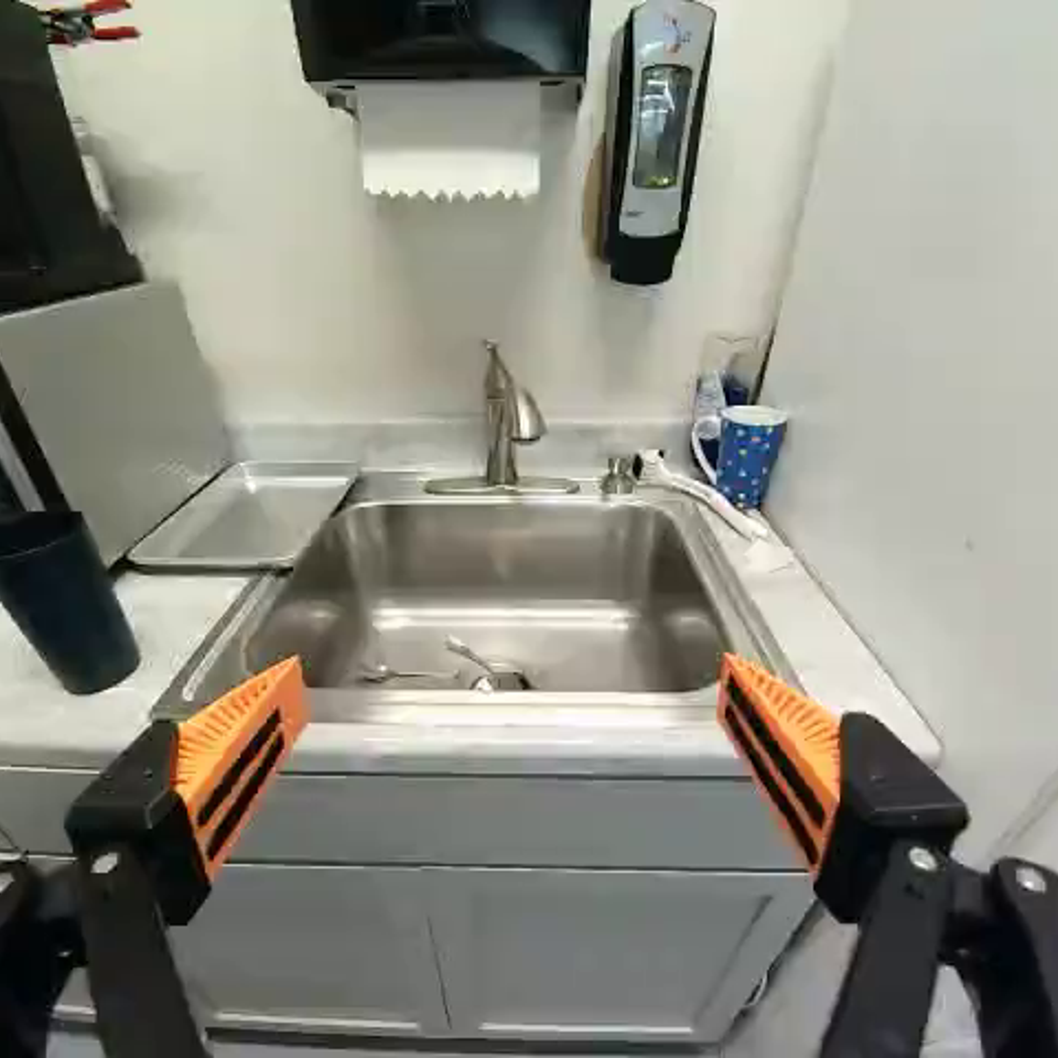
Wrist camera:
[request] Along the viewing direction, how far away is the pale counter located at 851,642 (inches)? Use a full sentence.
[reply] The distance from the camera to the pale counter located at 851,642 comes out to 21.1 inches.
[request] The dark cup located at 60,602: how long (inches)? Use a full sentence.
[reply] Judging from the image, the dark cup located at 60,602 is about 6.9 inches long.
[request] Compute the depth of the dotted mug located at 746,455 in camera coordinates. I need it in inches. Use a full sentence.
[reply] The picture puts the dotted mug located at 746,455 at a depth of 28.1 inches.
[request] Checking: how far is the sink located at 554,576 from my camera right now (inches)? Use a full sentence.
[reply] The sink located at 554,576 has a depth from the camera of 32.9 inches.
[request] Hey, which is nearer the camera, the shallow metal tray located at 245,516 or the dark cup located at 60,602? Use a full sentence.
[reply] Of the shallow metal tray located at 245,516 and the dark cup located at 60,602, the shallower in depth is the dark cup.
